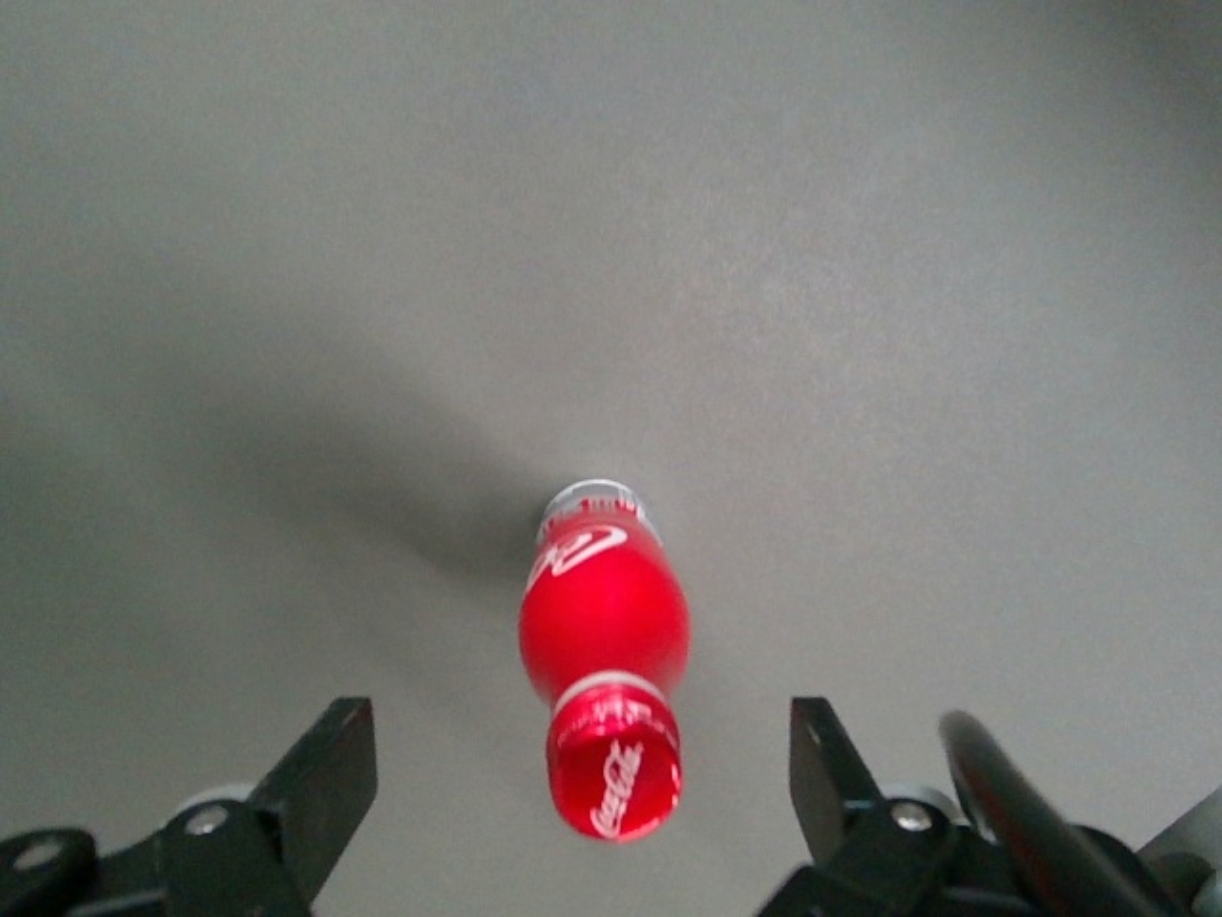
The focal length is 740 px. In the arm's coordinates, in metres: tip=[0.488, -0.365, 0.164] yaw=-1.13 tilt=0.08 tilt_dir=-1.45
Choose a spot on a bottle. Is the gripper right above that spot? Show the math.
Bottle: at (604, 631)
Spot straight below the gripper: (573, 712)
Offset right in the picture ≈ 0.006 m
Offset up in the picture ≈ 0.016 m
Picture right, in the arm's axes = (cos(yaw), sin(yaw)) = (cos(-1.13), sin(-1.13)) = (0.427, -0.904)
Picture up, in the arm's axes = (-sin(yaw), cos(yaw)) = (0.904, 0.427)
Move = offset right × picture right + offset up × picture up = 0.006 × (0.427, -0.904) + 0.016 × (0.904, 0.427) = (0.017, 0.001) m
New position = tip + move = (0.488, -0.365) + (0.017, 0.001) = (0.505, -0.364) m
Distance to move = √(0.017² + 0.001²) = 0.017 m
Lined up (within 0.02 m)? 0.017 < 0.02, so yes
